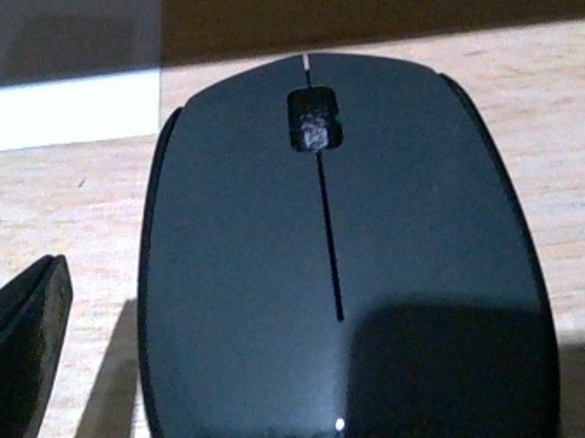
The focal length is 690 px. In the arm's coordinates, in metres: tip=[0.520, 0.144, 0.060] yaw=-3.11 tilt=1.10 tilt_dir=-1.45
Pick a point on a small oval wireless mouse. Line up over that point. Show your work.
Small oval wireless mouse: at (350, 369)
Spot straight below the gripper: (329, 276)
Error right in the image ≈ 0.003 m
Error up in the image ≈ -0.015 m
Image right, in the arm's axes = (cos(yaw), sin(yaw)) = (cos(-3.11), sin(-3.11)) = (-1.000, -0.032)
Image up, in the arm's axes = (-sin(yaw), cos(yaw)) = (0.032, -1.000)
Move = error right * image right + error up * image up = 0.003 * (-1.000, -0.032) + (-0.015) * (0.032, -1.000) = (-0.003, 0.015) m
Goal = tip + move = (0.520, 0.144) + (-0.003, 0.015) = (0.517, 0.159) m
Distance to move = sqrt((-0.003)^2 + 0.015^2) = 0.015 m
Lined up before the move (within 0.02 m)? 0.015 < 0.02, so yes
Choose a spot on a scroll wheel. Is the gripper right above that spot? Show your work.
Scroll wheel: at (312, 106)
Spot straight below the gripper: (329, 276)
Error right in the image ≈ -0.001 m
Error up in the image ≈ 0.025 m
Image right, in the arm's axes = (cos(yaw), sin(yaw)) = (cos(-3.11), sin(-3.11)) = (-1.000, -0.032)
Image up, in the arm's axes = (-sin(yaw), cos(yaw)) = (0.032, -1.000)
Move = error right * image right + error up * image up = -0.001 * (-1.000, -0.032) + 0.025 * (0.032, -1.000) = (0.002, -0.025) m
Goal = tip + move = (0.520, 0.144) + (0.002, -0.025) = (0.522, 0.119) m
Distance to move = sqrt(0.002^2 + (-0.025)^2) = 0.025 m
Lined up (within 0.02 m)? 0.025 >= 0.02, so no
